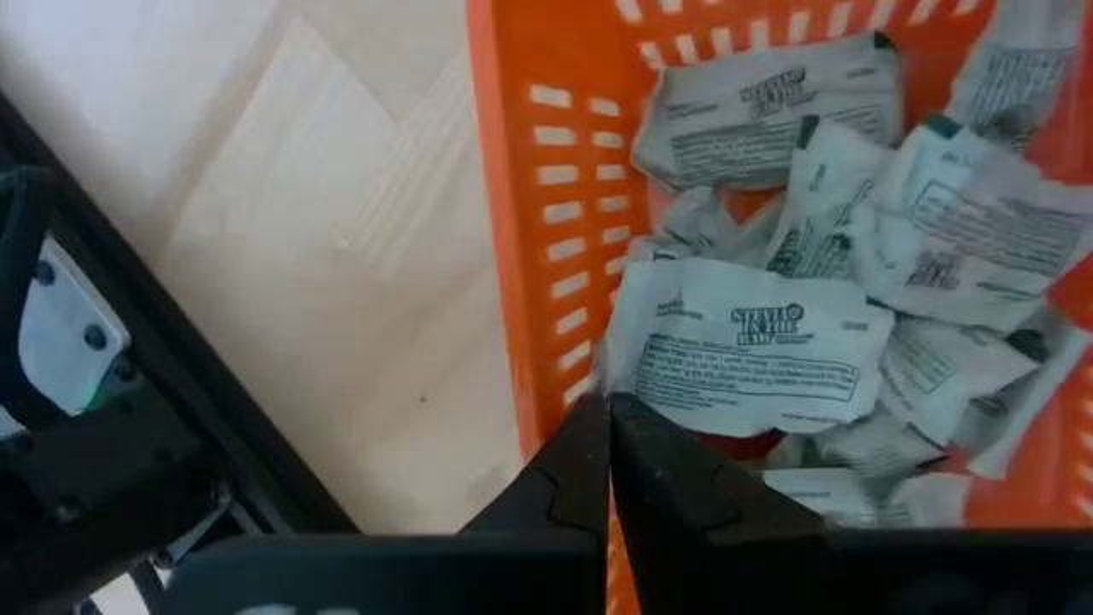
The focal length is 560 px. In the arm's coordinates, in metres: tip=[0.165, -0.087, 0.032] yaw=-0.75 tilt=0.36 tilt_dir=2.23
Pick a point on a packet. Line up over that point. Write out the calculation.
Packet: at (730, 103)
Going straight down, the gripper lands at: (613, 391)
Gap right in the image ≈ 0.018 m
Gap up in the image ≈ 0.059 m
Image right, in the arm's axes = (cos(yaw), sin(yaw)) = (cos(-0.75), sin(-0.75)) = (0.732, -0.682)
Image up, in the arm's axes = (-sin(yaw), cos(yaw)) = (0.682, 0.732)
Move = gap right × image right + gap up × image up = 0.018 × (0.732, -0.682) + 0.059 × (0.682, 0.732) = (0.053, 0.031) m
Goal = tip + move = (0.165, -0.087) + (0.053, 0.031) = (0.218, -0.056) m
Distance to move = √(0.053² + 0.031²) = 0.061 m
Lined up before the move (within 0.02 m)? 0.061 ≥ 0.02, so no
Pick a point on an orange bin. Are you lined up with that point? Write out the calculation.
Orange bin: at (567, 53)
Going straight down, the gripper lands at: (613, 391)
Gap right in the image ≈ -0.012 m
Gap up in the image ≈ 0.067 m
Image right, in the arm's axes = (cos(yaw), sin(yaw)) = (cos(-0.75), sin(-0.75)) = (0.732, -0.682)
Image up, in the arm's axes = (-sin(yaw), cos(yaw)) = (0.682, 0.732)
Move = gap right × image right + gap up × image up = -0.012 × (0.732, -0.682) + 0.067 × (0.682, 0.732) = (0.037, 0.057) m
Goal = tip + move = (0.165, -0.087) + (0.037, 0.057) = (0.202, -0.030) m
Distance to move = √(0.037² + 0.057²) = 0.068 m
Lined up (within 0.02 m)? 0.068 ≥ 0.02, so no
